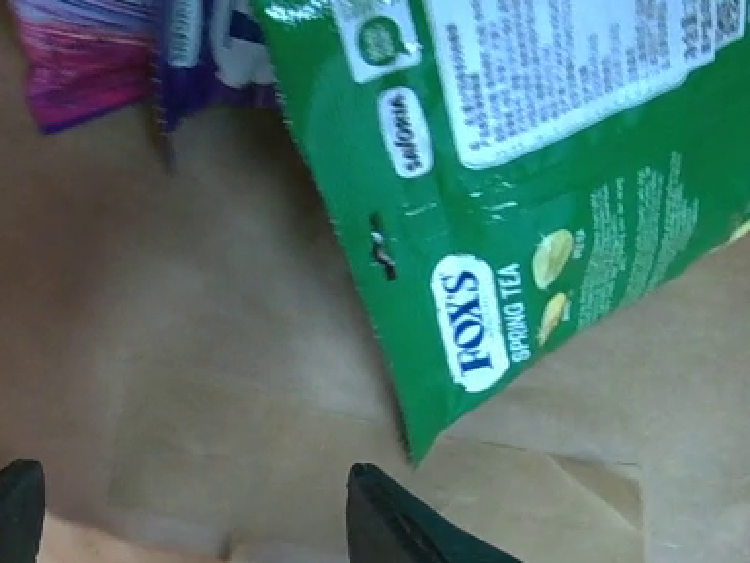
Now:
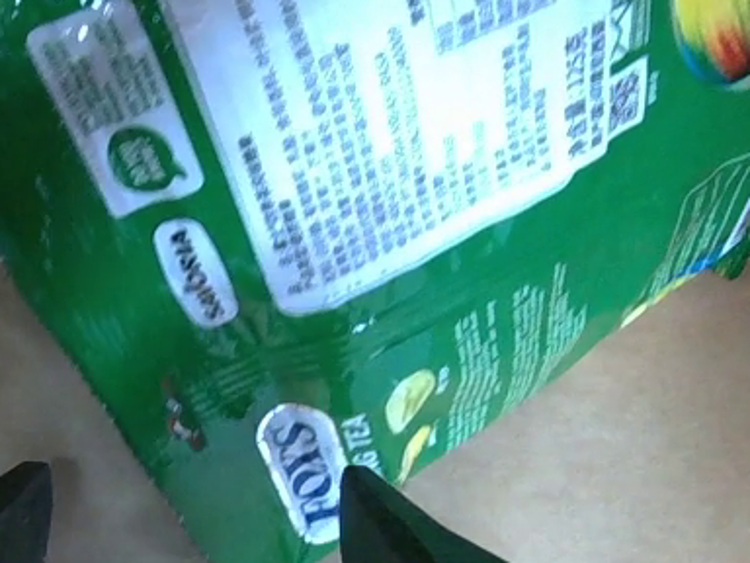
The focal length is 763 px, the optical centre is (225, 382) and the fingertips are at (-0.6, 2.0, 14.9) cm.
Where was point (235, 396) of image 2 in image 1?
[420, 237]
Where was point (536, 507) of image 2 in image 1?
[655, 388]
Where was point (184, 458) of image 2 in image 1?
[380, 282]
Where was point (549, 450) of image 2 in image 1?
[667, 344]
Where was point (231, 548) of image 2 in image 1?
[406, 376]
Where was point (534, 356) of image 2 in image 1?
[653, 238]
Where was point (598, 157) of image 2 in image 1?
[708, 62]
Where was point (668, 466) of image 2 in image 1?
out of view
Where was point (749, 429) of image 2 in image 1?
out of view
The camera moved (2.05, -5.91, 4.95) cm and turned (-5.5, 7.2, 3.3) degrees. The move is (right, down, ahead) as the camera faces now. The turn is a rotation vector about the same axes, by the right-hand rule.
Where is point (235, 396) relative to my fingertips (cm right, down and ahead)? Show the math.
Same point in image 1: (420, 237)
Lens distortion: small
With the camera's turn undone = (420, 237) rotated by (5.5, -7.2, -3.3) degrees = (313, 155)
Parallax in y = 155 - 396 = -241 px
Pixels from centre = 155 - 382 = -227 px
Depth = (focal length · move down - pixels from centre · move ahead) / parallax = (763 · (-5.91) - (-227) · 4.95) / (-241) = (-4509.33 - (-1123.65)) / (-241) = -3385.68 / (-241) = 14.0 cm
Right of the camera = (x - centre x) · depth / focal length = (235 - 225) · 14.0 / 763 = 0.2 cm
Down from the camera = (y - centre y) · depth / focal length = (396 - 382) · 14.0 / 763 = 0.3 cm
From the fingertips = (right, down, depth) - fingertips = (0.2, 0.3, 14.0) - (-0.6, 2.0, 14.9) = (0.8, -1.7, -0.9) cm
Between the fingers? maybe
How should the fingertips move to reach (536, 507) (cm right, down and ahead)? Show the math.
Same point in image 1: (655, 388)
Lens distortion: small
With the camera's turn undone = (655, 388) rotated by (5.5, -7.2, -3.3) degrees = (536, 296)
Parallax in y = 296 - 507 = -211 px
Pixels from centre = 296 - 382 = -86 px
Depth = (focal length · move down - pixels from centre · move ahead) / parallax = (763 · (-5.91) - (-86) · 4.95) / (-211) = (-4509.33 - (-425.7)) / (-211) = -4083.63 / (-211) = 19.4 cm
Right of the camera = (x - centre x) · depth / focal length = (536 - 225) · 19.4 / 763 = 7.9 cm
Down from the camera = (y - centre y) · depth / focal length = (507 - 382) · 19.4 / 763 = 3.2 cm
From the fingertips = (right, down, depth) - fingertips = (7.9, 3.2, 19.4) - (-0.6, 2.0, 14.9) = (8.5, 1.2, 4.5) cm
Between the fingers? no
